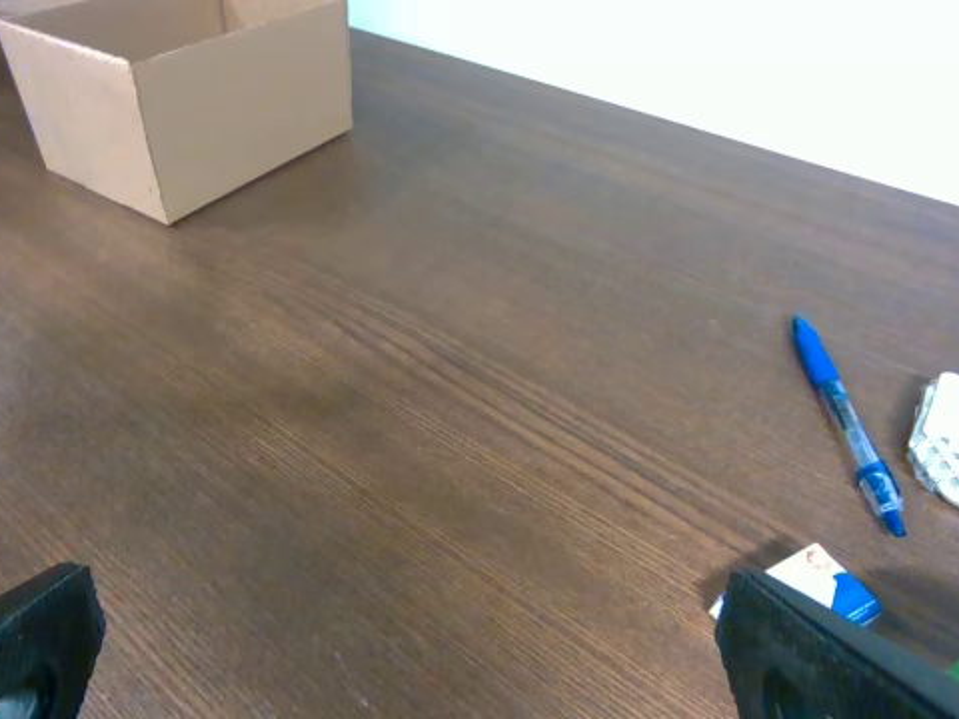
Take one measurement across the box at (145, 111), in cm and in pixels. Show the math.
Actual size ~ 23.2 cm
Opposite edges: (26, 111), (350, 111)
Apparent size = 350 - 26 = 324 px
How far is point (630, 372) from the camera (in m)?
0.342
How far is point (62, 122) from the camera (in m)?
0.424
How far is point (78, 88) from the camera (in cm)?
39.2
